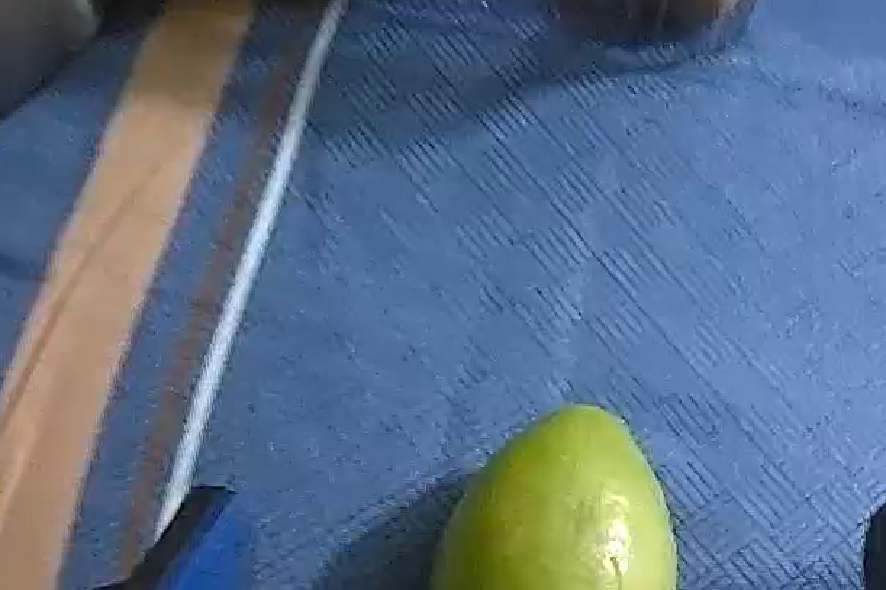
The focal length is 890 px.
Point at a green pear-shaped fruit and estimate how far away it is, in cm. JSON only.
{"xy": [556, 548], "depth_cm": 12.7}
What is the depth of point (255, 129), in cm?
19.5
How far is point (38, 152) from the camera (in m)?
0.188
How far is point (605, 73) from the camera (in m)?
0.211
